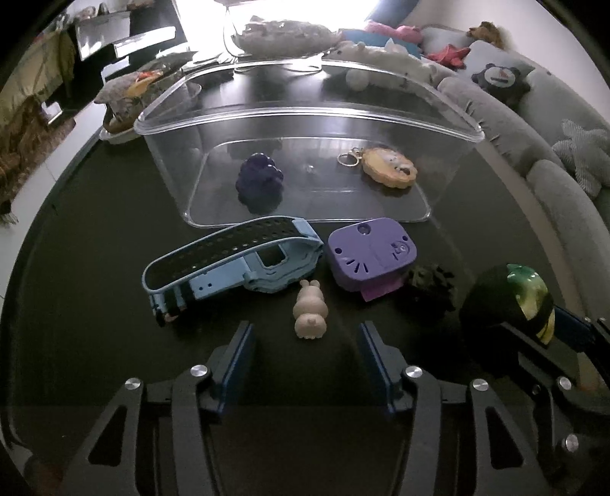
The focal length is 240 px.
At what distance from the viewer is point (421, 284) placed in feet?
0.430

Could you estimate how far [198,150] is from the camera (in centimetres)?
11.2

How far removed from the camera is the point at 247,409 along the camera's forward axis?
113mm

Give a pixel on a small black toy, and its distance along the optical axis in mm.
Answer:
[430, 282], 129 mm

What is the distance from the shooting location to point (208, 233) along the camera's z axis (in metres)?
0.171

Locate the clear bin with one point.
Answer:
[305,115]

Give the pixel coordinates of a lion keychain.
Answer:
[388, 168]

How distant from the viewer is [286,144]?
0.115 m

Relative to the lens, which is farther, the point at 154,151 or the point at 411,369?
the point at 154,151

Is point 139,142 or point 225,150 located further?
point 139,142

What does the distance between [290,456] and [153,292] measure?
0.376 ft

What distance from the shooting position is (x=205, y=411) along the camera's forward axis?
6.2 cm

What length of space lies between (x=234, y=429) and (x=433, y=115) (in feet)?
0.941

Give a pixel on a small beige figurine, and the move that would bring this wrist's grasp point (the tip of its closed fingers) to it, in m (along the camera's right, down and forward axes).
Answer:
[310, 315], offset (0.003, -0.008, -0.007)

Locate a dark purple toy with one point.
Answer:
(259, 183)

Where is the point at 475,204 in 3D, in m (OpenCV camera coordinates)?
(0.192, -0.068, 0.209)

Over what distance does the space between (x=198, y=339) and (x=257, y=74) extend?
23.9 centimetres

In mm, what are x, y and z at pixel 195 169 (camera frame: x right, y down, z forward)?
(-67, -59, 125)

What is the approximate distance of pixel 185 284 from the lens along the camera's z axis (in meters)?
0.119

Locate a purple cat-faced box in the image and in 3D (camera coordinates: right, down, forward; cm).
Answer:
(369, 252), at (3.8, -0.8, 13.5)

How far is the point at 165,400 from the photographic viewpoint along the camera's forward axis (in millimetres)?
61

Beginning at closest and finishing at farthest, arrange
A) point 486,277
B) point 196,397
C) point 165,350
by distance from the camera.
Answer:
point 196,397, point 486,277, point 165,350

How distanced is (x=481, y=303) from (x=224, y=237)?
140 mm
